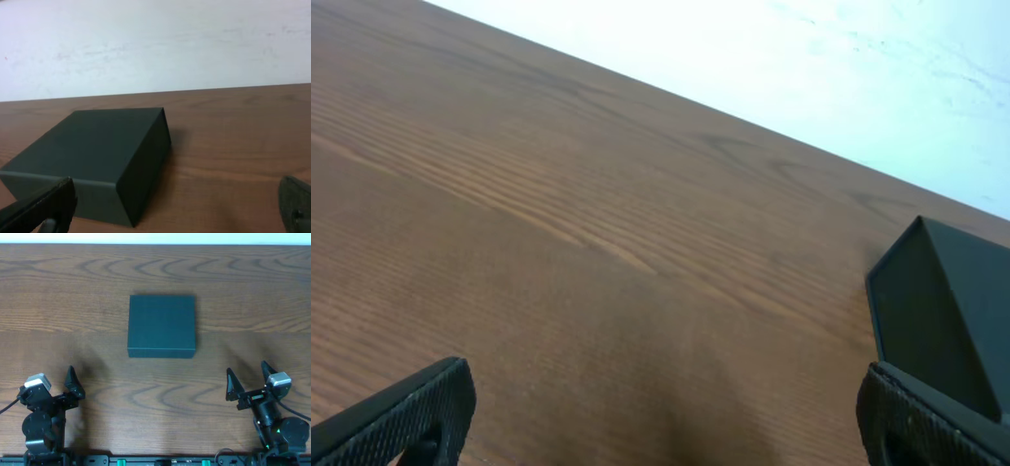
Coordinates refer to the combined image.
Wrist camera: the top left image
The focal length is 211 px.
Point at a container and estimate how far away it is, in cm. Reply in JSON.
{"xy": [91, 152], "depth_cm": 29.3}
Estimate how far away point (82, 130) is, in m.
0.35
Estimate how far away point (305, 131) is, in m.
0.37
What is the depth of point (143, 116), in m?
0.35
